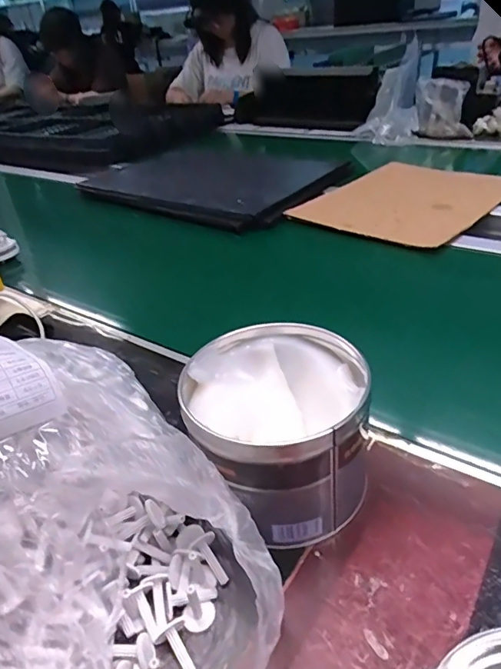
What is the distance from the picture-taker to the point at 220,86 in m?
1.955

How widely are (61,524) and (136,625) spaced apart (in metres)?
0.078

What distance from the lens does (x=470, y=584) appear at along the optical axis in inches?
11.79

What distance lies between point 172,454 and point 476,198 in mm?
780

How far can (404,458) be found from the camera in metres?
0.382

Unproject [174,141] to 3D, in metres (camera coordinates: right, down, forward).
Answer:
(-0.204, -0.518, 1.305)

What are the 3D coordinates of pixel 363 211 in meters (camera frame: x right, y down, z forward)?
(0.198, -0.216, 0.854)

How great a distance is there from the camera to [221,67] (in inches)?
75.23

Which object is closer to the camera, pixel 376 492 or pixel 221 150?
pixel 376 492

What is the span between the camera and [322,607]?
0.298 m

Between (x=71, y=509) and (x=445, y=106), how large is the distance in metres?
1.282

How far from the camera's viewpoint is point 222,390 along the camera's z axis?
36.3 centimetres

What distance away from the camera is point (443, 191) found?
0.887 metres

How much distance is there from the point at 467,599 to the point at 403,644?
0.163ft

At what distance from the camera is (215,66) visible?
6.298 ft

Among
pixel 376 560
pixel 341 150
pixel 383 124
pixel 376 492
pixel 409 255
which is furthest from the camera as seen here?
pixel 341 150

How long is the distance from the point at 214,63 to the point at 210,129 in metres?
0.671

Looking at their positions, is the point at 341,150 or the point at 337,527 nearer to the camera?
the point at 337,527

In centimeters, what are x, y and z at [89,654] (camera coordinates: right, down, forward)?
(-8.6, 17.0, 25.9)

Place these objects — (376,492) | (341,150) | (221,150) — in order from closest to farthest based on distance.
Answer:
(376,492) < (341,150) < (221,150)

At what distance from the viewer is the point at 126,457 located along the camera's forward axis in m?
0.278

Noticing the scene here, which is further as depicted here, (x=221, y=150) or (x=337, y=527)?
(x=221, y=150)

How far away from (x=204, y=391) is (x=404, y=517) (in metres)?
0.168
